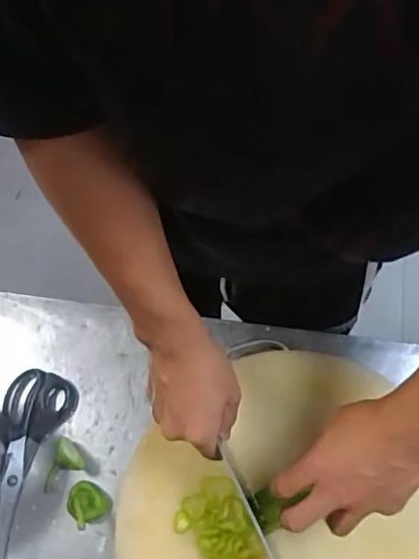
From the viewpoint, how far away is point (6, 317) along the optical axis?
0.722 meters

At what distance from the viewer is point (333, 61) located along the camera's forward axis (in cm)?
28.0

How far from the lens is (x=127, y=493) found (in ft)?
1.943

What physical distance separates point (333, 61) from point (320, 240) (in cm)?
19.4

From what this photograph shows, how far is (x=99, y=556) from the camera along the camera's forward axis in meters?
0.597

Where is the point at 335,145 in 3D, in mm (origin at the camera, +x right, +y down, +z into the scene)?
(76, -81, 337)

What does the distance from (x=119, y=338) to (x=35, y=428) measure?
144 mm

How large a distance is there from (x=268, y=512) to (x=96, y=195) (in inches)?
13.36

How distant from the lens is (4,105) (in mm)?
365

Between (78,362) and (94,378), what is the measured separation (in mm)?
32

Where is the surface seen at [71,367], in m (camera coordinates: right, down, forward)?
(-0.173, 0.110, 0.687)

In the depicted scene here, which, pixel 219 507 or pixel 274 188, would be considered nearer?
pixel 274 188

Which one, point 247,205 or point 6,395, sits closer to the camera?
point 247,205

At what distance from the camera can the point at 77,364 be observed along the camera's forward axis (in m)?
0.687

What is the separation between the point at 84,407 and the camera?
660 mm

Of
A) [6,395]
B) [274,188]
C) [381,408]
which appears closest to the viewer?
[274,188]

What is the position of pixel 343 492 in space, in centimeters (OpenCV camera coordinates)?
(11.0, 17.5, 45.5)

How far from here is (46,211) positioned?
2.496 m

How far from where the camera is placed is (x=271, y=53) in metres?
0.284

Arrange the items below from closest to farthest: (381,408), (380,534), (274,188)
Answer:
(274,188)
(381,408)
(380,534)

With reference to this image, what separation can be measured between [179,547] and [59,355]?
0.893 ft

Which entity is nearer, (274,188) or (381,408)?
(274,188)

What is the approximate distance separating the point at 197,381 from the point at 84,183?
0.188 meters
